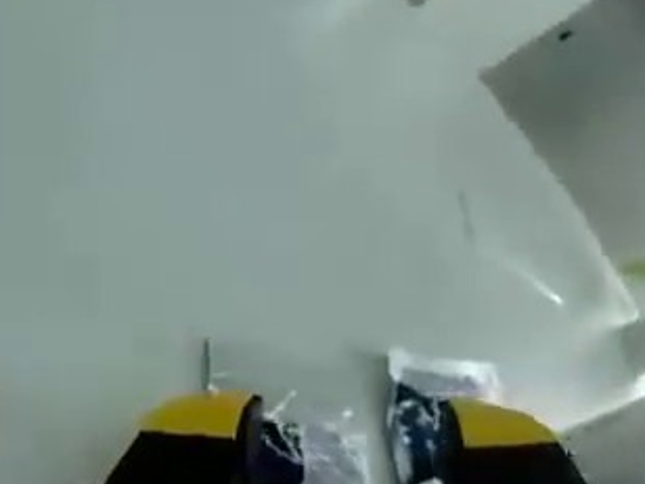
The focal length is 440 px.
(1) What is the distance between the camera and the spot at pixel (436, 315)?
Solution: 25.9 cm
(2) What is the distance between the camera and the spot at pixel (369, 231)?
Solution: 24.8 cm
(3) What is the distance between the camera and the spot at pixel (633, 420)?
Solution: 18.1 cm
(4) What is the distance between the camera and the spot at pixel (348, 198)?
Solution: 24.9 cm
